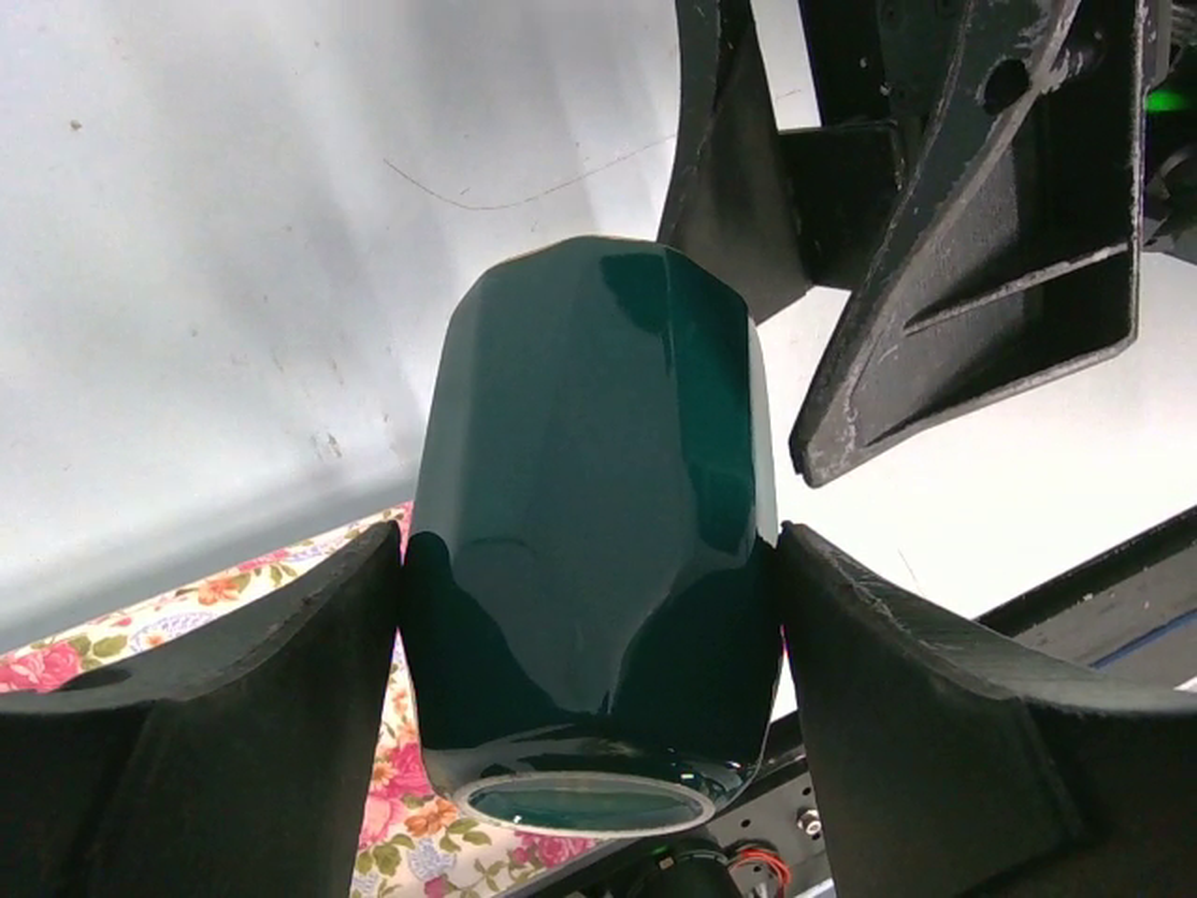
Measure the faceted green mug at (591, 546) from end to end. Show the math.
Physical span: about 11.9 cm
Edge pixels: (591, 238), (591, 833)
Span in the image = 833 - 238 = 595 px
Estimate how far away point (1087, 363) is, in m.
0.159
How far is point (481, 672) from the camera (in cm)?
11.4
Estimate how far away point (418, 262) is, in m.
0.268
